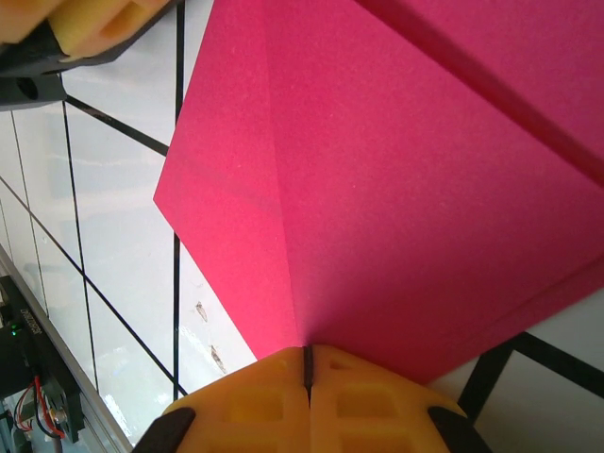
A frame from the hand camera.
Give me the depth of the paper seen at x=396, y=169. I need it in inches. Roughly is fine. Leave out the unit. 3
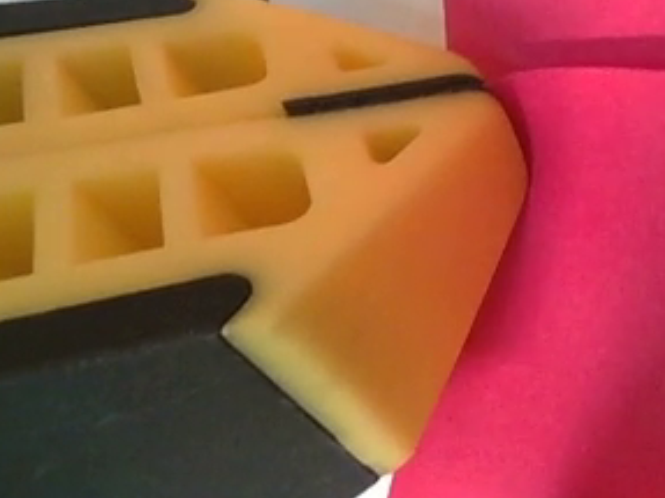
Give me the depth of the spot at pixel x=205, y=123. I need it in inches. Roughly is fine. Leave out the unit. 4
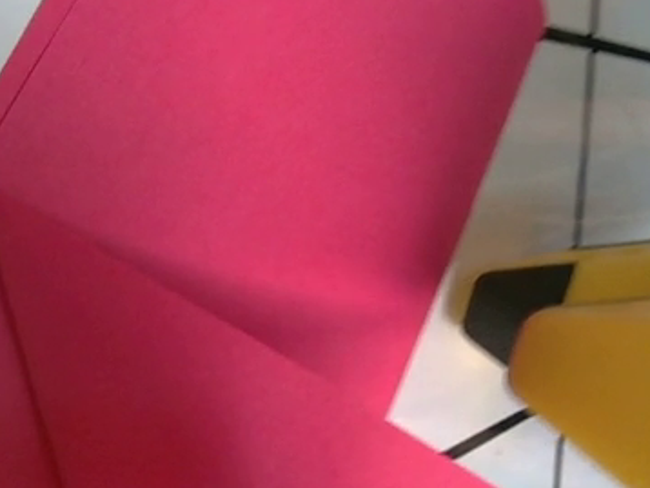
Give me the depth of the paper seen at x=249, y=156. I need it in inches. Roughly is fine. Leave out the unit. 4
